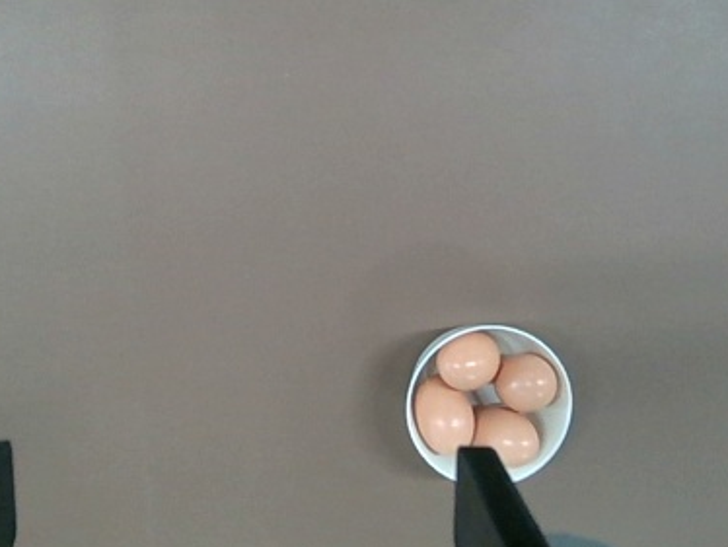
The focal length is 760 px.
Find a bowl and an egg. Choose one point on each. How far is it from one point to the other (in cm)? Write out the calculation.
Bowl: pixel (551, 419), depth ≈ 53.9 cm
Egg: pixel (444, 409), depth ≈ 53.0 cm
Offset in the image plane ≈ 8.0 cm
Depth offset = 53.9 - 53.0 = 0.9 cm
Distance = √(offset in the image plane² + depth offset²) = √(8.0² + 0.9²) = 8.1 cm
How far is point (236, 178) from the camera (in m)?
0.561
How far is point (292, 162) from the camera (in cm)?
56.0
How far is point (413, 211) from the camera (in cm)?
56.4
